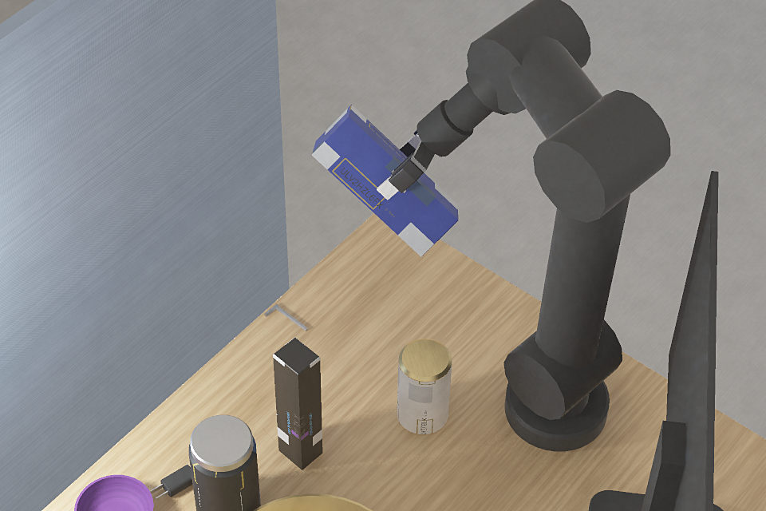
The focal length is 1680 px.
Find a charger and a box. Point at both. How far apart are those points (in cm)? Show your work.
Charger: at (175, 482), depth: about 207.7 cm
Box: at (371, 168), depth: about 211.0 cm
Gap in the image plane: about 45.8 cm
Depth gap = 211.0 - 207.7 = 3.3 cm
Distance = sqrt(gap in the image plane^2 + depth gap^2) = sqrt(45.8^2 + 3.3^2) = 45.9 cm
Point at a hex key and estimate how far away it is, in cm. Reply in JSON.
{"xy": [286, 314], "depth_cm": 226.6}
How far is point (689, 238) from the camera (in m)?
3.25
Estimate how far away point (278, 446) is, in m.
2.12
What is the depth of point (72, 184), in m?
2.13
